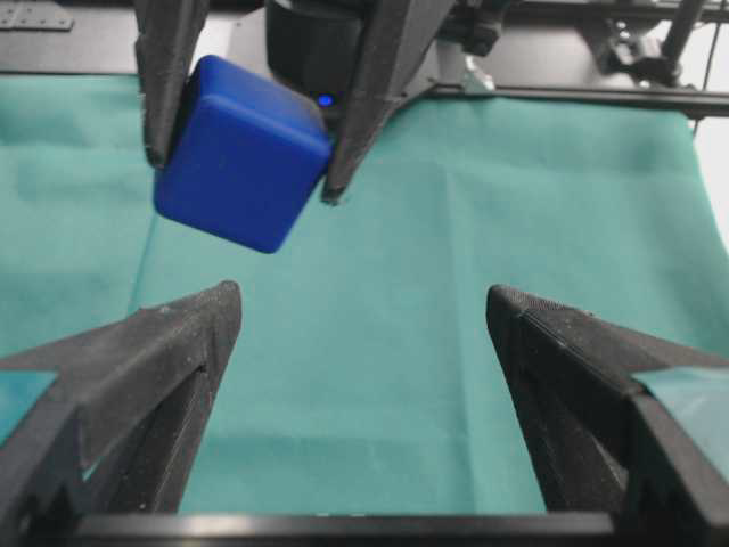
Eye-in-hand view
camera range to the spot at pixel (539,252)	57.8 centimeters
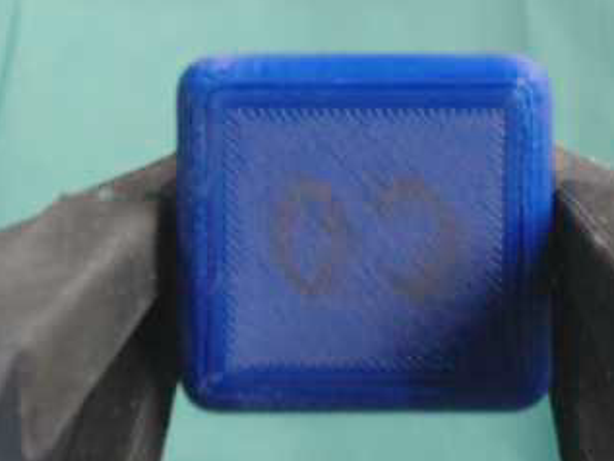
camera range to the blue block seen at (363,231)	13.8 centimeters
